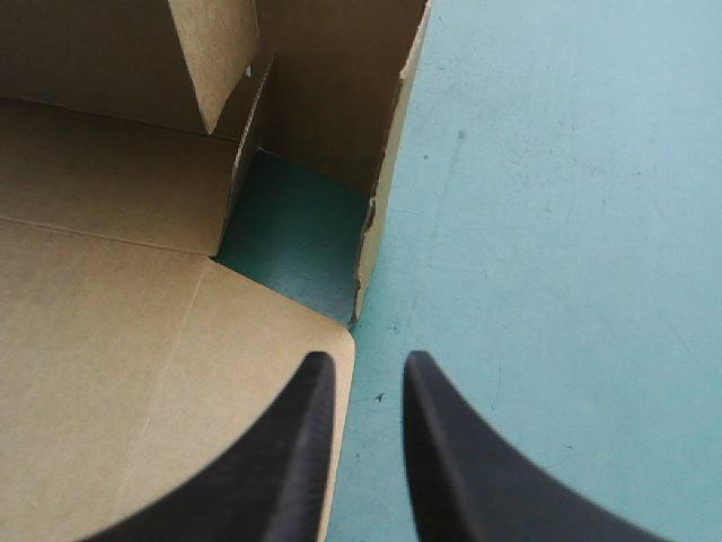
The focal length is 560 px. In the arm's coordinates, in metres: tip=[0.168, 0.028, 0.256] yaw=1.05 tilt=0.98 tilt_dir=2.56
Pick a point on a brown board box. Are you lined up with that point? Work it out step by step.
Brown board box: pixel (143, 355)
Spot straight below the gripper: (321, 524)
Gap right in the picture ≈ -0.100 m
Gap up in the picture ≈ 0.078 m
Picture right, in the arm's axes = (cos(yaw), sin(yaw)) = (cos(1.05), sin(1.05)) = (0.498, 0.867)
Picture up, in the arm's axes = (-sin(yaw), cos(yaw)) = (-0.867, 0.498)
Move = gap right × picture right + gap up × picture up = -0.100 × (0.498, 0.867) + 0.078 × (-0.867, 0.498) = (-0.117, -0.048) m
New position = tip + move = (0.168, 0.028) + (-0.117, -0.048) = (0.051, -0.020) m
Distance to move = √((-0.117)² + (-0.048)²) = 0.126 m
Lined up (within 0.02 m)? 0.126 ≥ 0.02, so no
